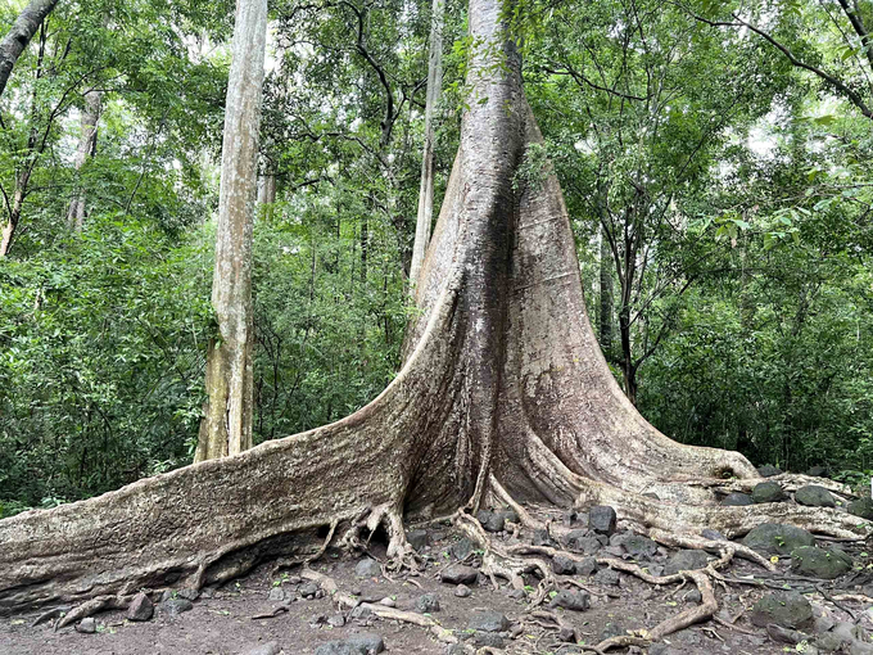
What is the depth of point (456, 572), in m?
3.760
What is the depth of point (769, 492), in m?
4.285
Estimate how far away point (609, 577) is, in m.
3.723
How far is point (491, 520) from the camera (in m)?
4.676
